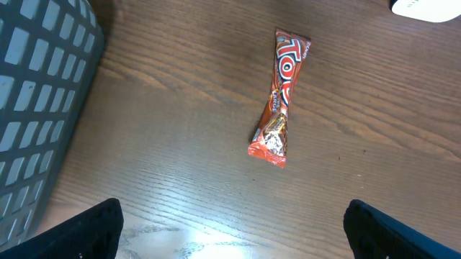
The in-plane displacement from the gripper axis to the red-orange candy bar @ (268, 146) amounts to 47 millimeters to the right and 80 millimeters down.
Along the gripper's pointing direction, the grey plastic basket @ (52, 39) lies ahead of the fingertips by 146 millimeters.
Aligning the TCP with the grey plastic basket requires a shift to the left.
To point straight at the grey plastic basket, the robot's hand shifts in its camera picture up.
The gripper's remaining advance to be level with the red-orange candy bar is 192 millimeters.
